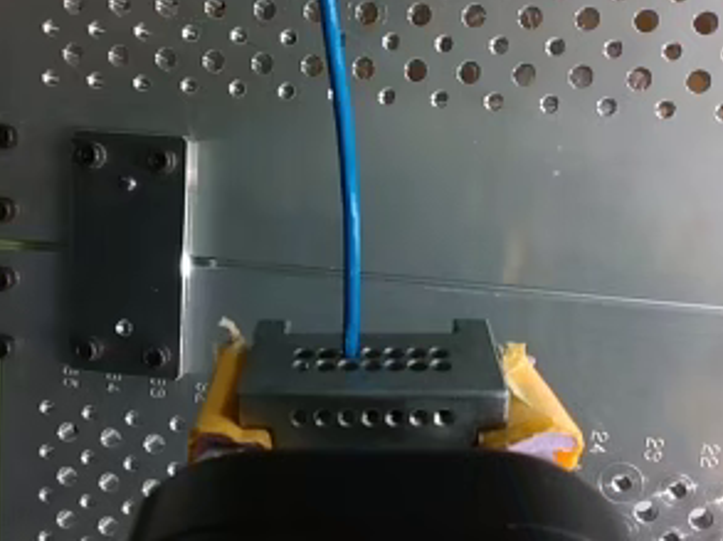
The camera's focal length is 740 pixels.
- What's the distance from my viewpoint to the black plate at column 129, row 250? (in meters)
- 0.305 meters.
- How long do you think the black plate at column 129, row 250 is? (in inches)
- 3.8 inches.
